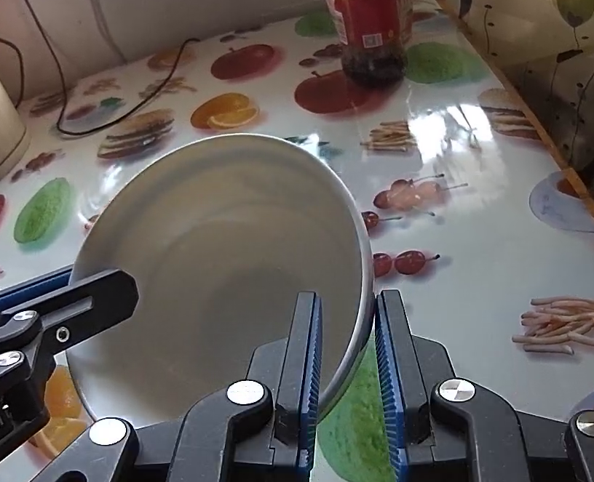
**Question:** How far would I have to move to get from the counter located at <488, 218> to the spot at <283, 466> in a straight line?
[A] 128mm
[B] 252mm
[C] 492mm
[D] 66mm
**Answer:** [B] 252mm

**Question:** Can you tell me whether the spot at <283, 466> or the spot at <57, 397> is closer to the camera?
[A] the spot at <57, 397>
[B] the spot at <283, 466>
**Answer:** [B] the spot at <283, 466>

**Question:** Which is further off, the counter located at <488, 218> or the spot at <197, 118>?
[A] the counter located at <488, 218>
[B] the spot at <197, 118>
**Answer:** [B] the spot at <197, 118>

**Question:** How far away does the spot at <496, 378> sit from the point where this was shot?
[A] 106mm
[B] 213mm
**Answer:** [B] 213mm

